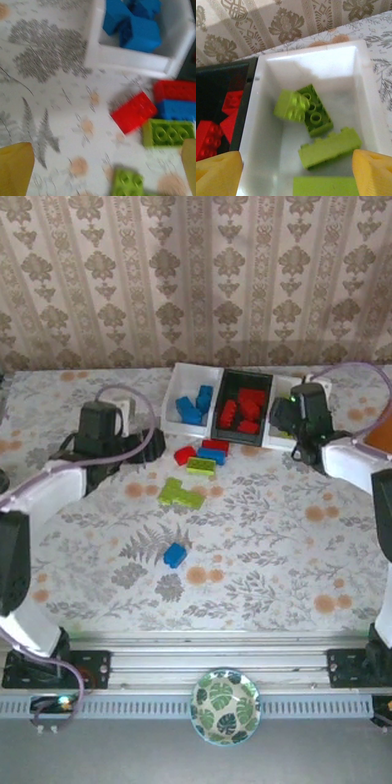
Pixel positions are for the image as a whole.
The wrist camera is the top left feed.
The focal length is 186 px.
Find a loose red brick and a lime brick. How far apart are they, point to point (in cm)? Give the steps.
Loose red brick: at (134, 112), depth ~ 21.7 cm
Lime brick: at (168, 133), depth ~ 22.1 cm
Gap in the image plane ~ 4.8 cm
Depth gap = 22.1 - 21.7 = 0.4 cm
Straight-line distance = sqrt(gap in the image plane**2 + depth gap**2) = sqrt(4.8**2 + 0.4**2) = 4.8 cm
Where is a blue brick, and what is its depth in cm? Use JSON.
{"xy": [181, 110], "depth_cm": 22.6}
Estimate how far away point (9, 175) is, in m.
0.073
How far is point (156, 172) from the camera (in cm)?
22.0
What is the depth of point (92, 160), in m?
0.203
